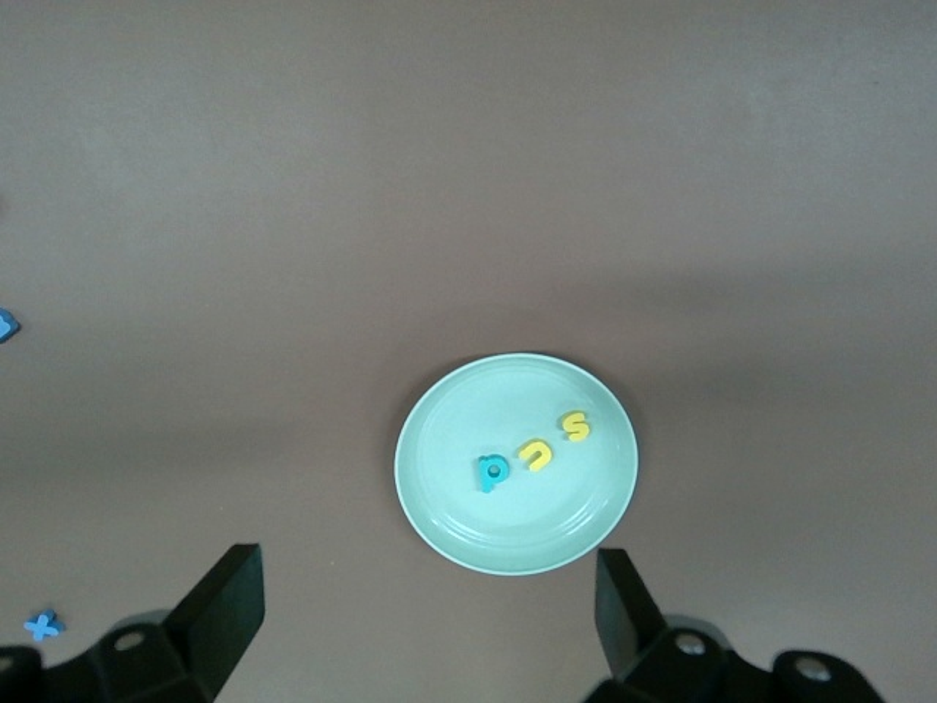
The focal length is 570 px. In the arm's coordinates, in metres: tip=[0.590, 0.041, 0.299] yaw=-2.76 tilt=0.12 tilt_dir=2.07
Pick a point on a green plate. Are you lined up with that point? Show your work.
Green plate: at (441, 500)
Spot straight below the gripper: (449, 341)
Offset right in the picture ~ -0.010 m
Offset up in the picture ~ -0.137 m
Picture right, in the arm's axes = (cos(yaw), sin(yaw)) = (cos(-2.76), sin(-2.76)) = (-0.928, -0.372)
Picture up, in the arm's axes = (-sin(yaw), cos(yaw)) = (0.372, -0.928)
Move = offset right * picture right + offset up * picture up = -0.010 * (-0.928, -0.372) + (-0.137) * (0.372, -0.928) = (-0.042, 0.131) m
New position = tip + move = (0.590, 0.041) + (-0.042, 0.131) = (0.548, 0.172) m
Distance to move = sqrt((-0.042)**2 + 0.131**2) = 0.138 m
Lined up (within 0.02 m)? 0.138 >= 0.02, so no
